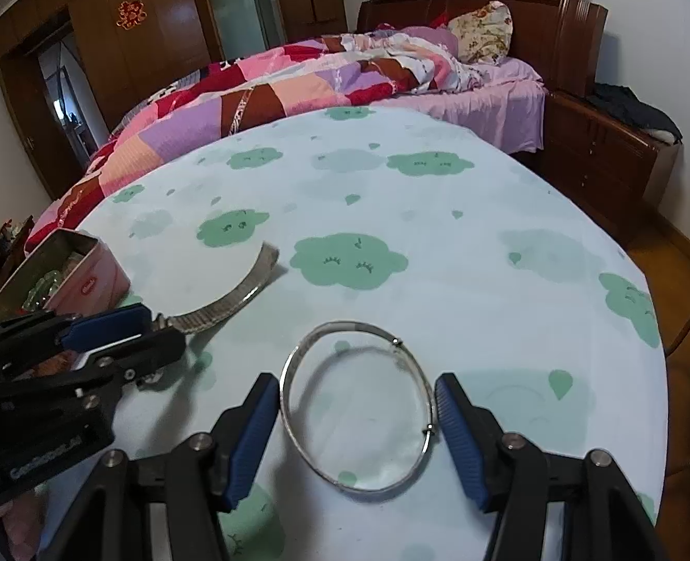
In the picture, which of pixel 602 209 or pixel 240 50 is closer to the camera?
pixel 602 209

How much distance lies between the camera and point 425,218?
0.20 m

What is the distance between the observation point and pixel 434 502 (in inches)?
3.54

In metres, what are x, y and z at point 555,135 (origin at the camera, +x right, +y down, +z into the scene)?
(0.850, -0.608, 0.992)

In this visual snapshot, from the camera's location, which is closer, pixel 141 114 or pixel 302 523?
pixel 302 523

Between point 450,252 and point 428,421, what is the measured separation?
0.10 metres

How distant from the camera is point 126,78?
2.01 meters

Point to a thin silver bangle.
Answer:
(358,411)

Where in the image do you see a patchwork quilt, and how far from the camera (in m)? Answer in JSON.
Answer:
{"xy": [285, 90], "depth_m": 0.818}

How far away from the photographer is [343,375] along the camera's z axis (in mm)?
136

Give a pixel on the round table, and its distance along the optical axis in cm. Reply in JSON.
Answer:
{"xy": [468, 265], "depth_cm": 16.4}

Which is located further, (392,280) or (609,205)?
(609,205)

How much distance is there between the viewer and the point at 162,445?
123mm

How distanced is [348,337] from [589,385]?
0.377ft

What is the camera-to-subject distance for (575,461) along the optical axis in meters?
0.06

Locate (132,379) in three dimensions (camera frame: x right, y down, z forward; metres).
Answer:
(-0.093, 0.041, 0.110)

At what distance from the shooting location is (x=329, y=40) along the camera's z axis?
1138 mm

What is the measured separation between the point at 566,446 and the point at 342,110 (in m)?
0.40

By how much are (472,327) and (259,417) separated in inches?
3.96

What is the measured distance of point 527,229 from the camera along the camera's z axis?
0.17 metres
